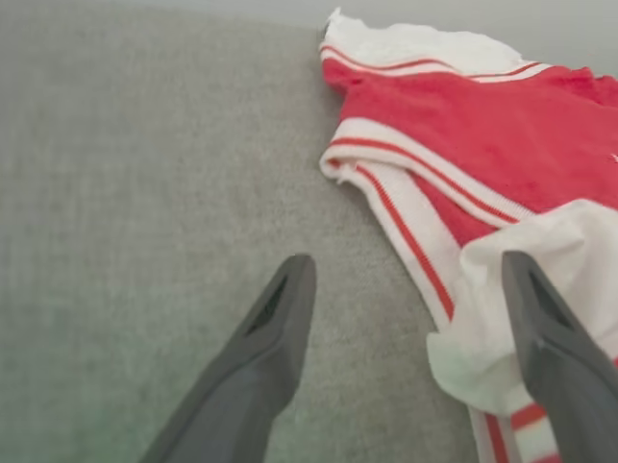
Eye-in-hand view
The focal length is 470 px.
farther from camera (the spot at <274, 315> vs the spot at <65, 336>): spot at <65, 336>
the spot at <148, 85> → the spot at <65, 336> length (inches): 5
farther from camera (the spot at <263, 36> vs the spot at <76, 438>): spot at <263, 36>
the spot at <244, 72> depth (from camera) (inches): 9
